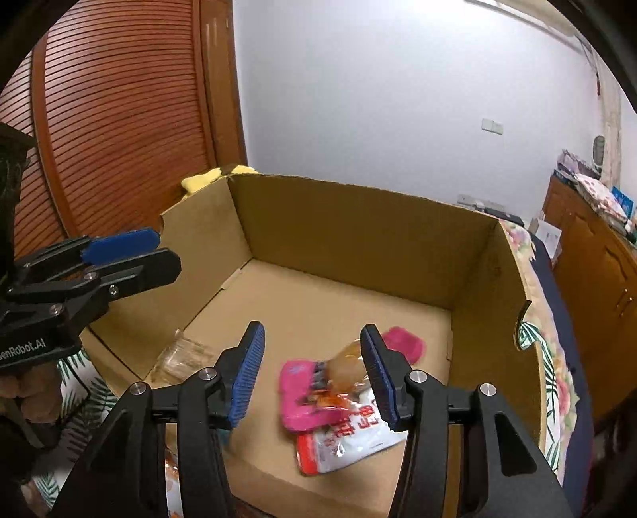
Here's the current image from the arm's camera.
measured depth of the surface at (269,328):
9.8 inches
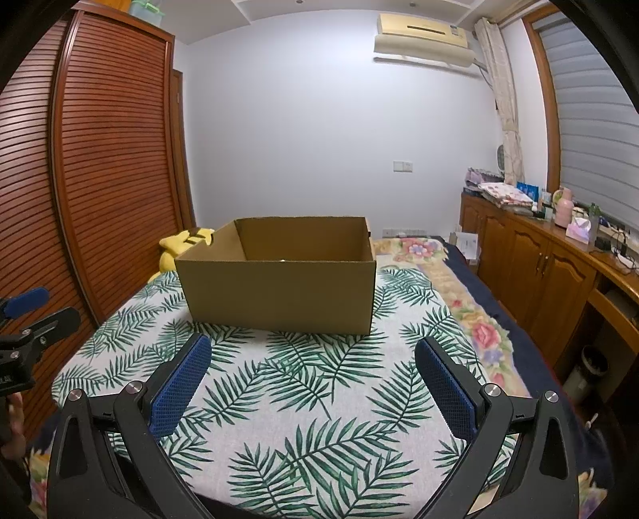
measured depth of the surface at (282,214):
84.9 inches
